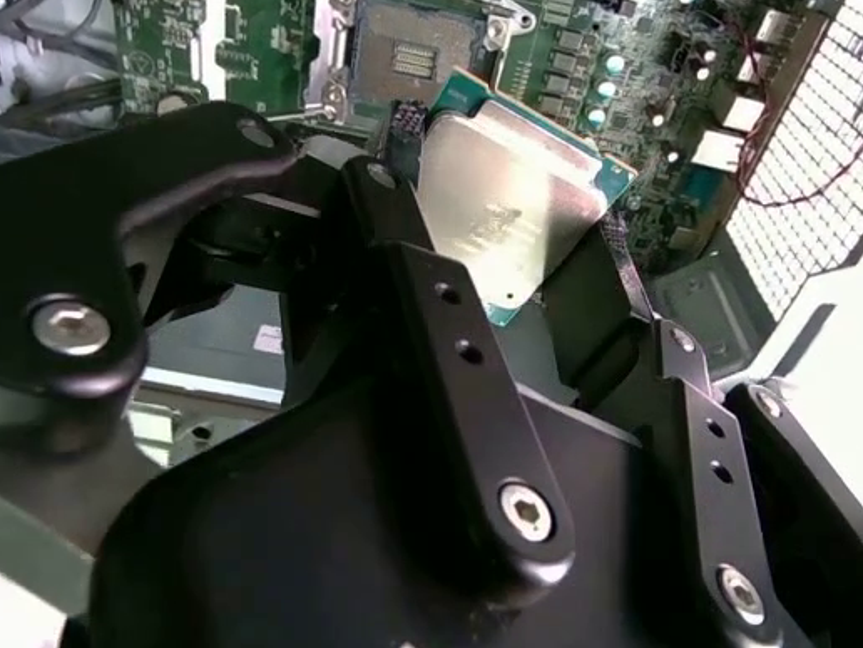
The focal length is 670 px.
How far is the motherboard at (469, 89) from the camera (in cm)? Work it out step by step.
Physical size ≈ 30.6 cm
Edges: (124, 89), (760, 89)
Size in pixels = 760 − 124 = 636 px
Depth = focal length × physical size ÷ size in pixels = 670 × 30.6 ÷ 636 = 32.2 cm
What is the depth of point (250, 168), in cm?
10.0
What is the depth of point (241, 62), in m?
0.32
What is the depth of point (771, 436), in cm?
11.8
